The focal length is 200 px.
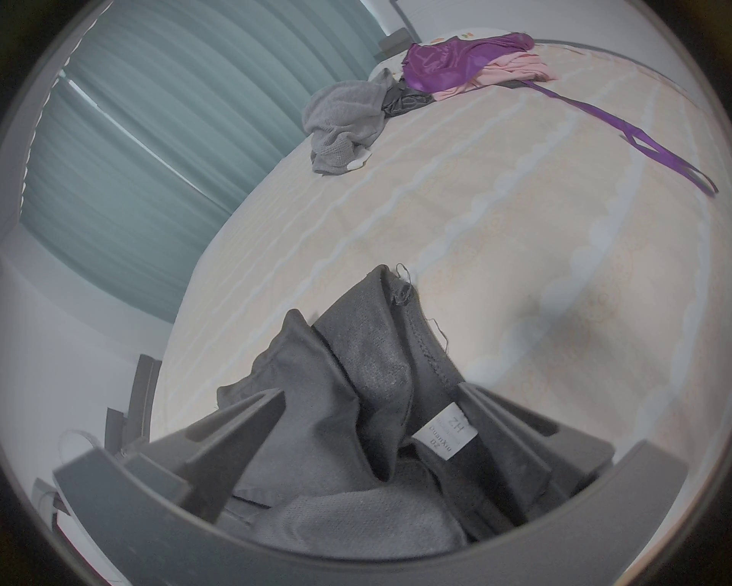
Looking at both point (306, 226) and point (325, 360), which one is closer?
point (325, 360)

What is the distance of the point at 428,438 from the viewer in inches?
3.10

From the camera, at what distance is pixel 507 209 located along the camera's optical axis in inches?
4.31

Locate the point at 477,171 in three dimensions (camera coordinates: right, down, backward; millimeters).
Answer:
(94, -103, -137)

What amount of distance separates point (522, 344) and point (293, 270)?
216 millimetres

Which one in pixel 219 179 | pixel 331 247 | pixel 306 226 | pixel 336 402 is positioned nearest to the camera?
pixel 336 402

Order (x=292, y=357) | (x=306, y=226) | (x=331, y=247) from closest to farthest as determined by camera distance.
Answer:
1. (x=292, y=357)
2. (x=331, y=247)
3. (x=306, y=226)

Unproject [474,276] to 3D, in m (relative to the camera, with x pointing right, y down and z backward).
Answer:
(0.062, -0.010, -0.106)

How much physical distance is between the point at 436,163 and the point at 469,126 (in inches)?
3.27

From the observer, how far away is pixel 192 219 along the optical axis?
116.6 cm

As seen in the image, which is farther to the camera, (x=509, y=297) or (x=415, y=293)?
(x=415, y=293)

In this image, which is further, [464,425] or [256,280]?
[256,280]

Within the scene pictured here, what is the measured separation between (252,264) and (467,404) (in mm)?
355

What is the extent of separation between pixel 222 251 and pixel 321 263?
592 mm

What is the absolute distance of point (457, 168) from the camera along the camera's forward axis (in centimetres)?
15.1

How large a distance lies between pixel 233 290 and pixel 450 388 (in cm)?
36.3

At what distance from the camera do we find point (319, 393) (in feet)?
0.37

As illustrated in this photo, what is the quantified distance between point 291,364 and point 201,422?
0.289 feet

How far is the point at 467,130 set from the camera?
169mm

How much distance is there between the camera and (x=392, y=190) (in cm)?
18.4

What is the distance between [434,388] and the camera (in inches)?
3.52

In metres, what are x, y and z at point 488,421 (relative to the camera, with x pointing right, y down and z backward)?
(0.048, 0.050, -0.061)

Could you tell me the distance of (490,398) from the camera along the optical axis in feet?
0.23
